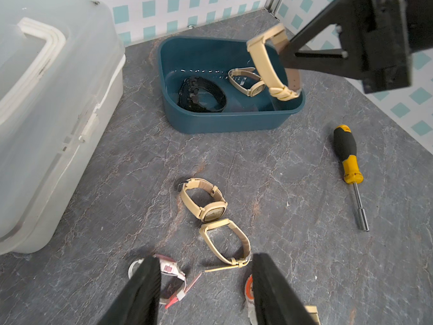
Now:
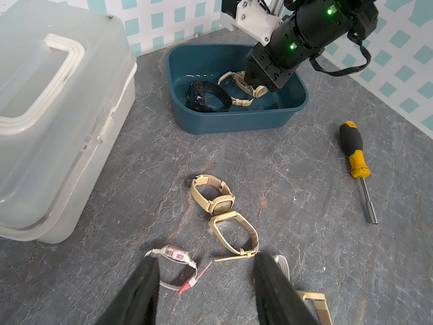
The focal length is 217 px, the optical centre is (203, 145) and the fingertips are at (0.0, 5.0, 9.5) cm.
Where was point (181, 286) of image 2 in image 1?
[168, 299]
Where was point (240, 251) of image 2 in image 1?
[231, 261]
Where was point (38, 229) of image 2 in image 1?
[8, 242]
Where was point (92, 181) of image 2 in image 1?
[73, 184]
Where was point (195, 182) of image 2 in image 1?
[186, 186]
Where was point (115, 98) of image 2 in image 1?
[100, 93]
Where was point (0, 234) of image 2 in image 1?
out of view
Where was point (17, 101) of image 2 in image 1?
out of view
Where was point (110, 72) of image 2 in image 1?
[95, 65]
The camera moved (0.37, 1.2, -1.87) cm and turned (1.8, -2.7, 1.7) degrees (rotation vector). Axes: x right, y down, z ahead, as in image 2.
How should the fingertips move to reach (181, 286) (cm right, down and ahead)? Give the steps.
Match in image 1: (168, 299)
Lens distortion: small
Corrected for the turn = (168, 299) rotated by (-1.8, 2.7, -1.7) degrees = (182, 309)
Parallax in y = 309 - 286 = 23 px
Pixels from centre = 309 - 145 = 164 px
Depth = (focal length * move down - pixels from centre * move ahead) / parallax = (217 * 1.2 - 164 * (-1.87)) / 23 = (260.4 - (-306.68)) / 23 = 567.08 / 23 = 24.7 cm
Right of the camera: about -2.5 cm
Down from the camera: about 15.1 cm
Offset = (right, down, depth) - fingertips = (-2.5, 15.1, 24.7) - (0.0, 5.0, 9.5) = (-2.5, 10.1, 15.2) cm
Between the fingers? no
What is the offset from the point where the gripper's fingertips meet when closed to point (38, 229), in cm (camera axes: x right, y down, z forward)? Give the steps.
Match in image 1: (8, 242)
Lens distortion: small
Corrected for the turn = (8, 242) rotated by (-1.8, 2.7, -1.7) degrees = (26, 252)
Parallax in y = 252 - 229 = 23 px
Pixels from centre = 252 - 145 = 107 px
Depth = (focal length * move down - pixels from centre * move ahead) / parallax = (217 * 1.2 - 107 * (-1.87)) / 23 = (260.4 - (-200.09)) / 23 = 460.49 / 23 = 20.0 cm
Right of the camera: about -15.3 cm
Down from the camera: about 7.2 cm
Offset = (right, down, depth) - fingertips = (-15.3, 7.2, 20.0) - (0.0, 5.0, 9.5) = (-15.3, 2.2, 10.5) cm
Between the fingers? no
